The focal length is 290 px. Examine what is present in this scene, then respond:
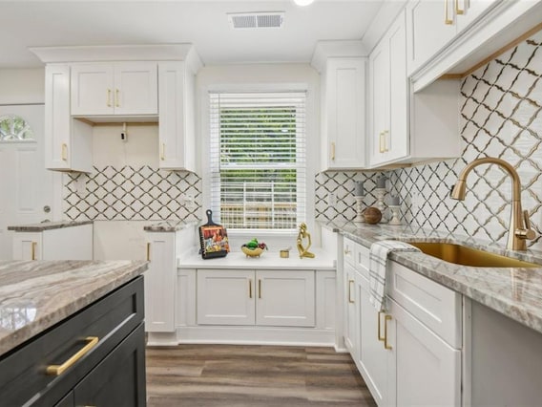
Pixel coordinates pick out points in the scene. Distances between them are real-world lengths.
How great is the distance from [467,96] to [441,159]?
1.29ft

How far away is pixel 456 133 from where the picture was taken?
6.28 ft

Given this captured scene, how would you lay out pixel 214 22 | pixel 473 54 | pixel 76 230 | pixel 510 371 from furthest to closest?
pixel 76 230
pixel 214 22
pixel 473 54
pixel 510 371

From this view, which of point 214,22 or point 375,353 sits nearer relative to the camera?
point 375,353

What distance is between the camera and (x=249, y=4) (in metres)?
2.08

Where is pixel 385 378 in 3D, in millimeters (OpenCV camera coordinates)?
(561, 858, 1462)

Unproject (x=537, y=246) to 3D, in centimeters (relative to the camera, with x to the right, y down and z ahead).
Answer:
(120, 19, 137)

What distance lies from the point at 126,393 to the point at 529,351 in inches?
49.4

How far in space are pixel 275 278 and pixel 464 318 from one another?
1630mm

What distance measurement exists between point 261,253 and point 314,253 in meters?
0.50

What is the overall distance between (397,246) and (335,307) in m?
1.21

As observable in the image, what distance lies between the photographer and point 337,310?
93.7 inches

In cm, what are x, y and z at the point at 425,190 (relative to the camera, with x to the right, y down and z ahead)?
(118, -10, 230)

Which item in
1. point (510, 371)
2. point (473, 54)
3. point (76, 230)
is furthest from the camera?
point (76, 230)

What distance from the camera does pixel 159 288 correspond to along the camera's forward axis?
2401 millimetres

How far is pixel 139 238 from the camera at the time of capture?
296cm

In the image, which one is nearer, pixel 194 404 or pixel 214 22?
pixel 194 404

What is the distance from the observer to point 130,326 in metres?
1.02

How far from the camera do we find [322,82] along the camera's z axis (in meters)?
2.89

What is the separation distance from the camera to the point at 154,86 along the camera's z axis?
8.58ft

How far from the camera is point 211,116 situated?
3028 millimetres

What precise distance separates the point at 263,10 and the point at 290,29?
0.32 meters

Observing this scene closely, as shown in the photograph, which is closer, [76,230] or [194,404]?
[194,404]
